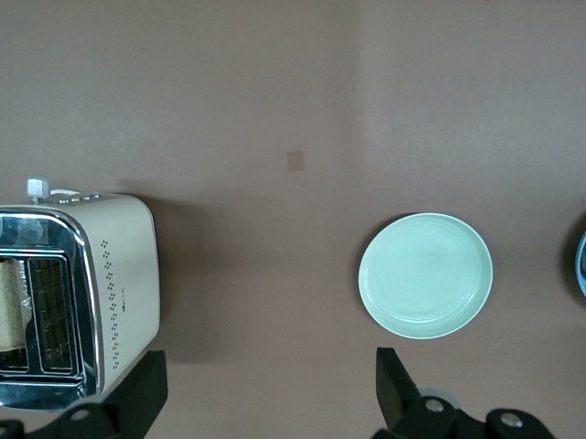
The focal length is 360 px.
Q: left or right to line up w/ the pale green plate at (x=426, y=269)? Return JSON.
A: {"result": "right"}
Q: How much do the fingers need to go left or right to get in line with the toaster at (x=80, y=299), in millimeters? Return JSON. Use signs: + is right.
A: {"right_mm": -231}
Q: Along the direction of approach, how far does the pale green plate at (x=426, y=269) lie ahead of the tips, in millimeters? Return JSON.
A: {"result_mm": 377}
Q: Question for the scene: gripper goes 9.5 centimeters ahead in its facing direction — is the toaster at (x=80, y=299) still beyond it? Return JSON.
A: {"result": true}
